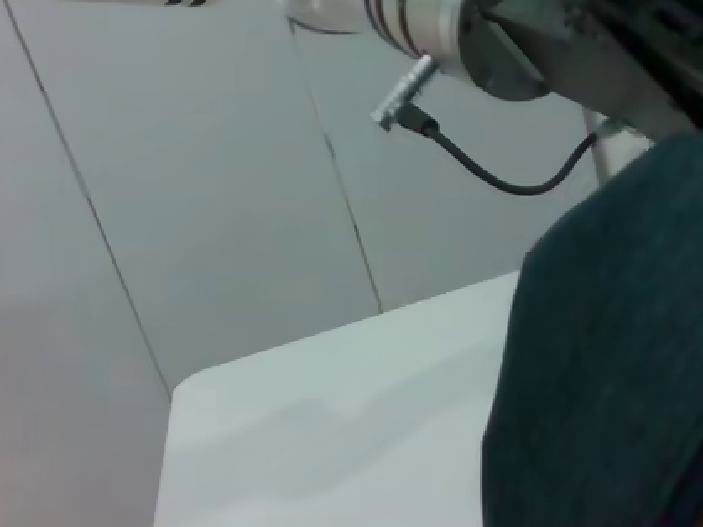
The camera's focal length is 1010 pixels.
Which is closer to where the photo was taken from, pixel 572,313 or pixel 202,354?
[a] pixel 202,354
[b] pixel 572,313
b
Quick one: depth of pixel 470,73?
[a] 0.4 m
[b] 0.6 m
a
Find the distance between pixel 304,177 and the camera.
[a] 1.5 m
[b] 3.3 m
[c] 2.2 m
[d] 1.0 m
a
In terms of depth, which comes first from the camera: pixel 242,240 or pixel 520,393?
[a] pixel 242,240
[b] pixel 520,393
b
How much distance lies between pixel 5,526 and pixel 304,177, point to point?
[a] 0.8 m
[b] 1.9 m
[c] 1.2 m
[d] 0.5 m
a
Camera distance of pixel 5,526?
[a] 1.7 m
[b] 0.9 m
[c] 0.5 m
a
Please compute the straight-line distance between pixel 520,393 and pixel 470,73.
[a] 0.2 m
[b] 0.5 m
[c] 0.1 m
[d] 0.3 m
a
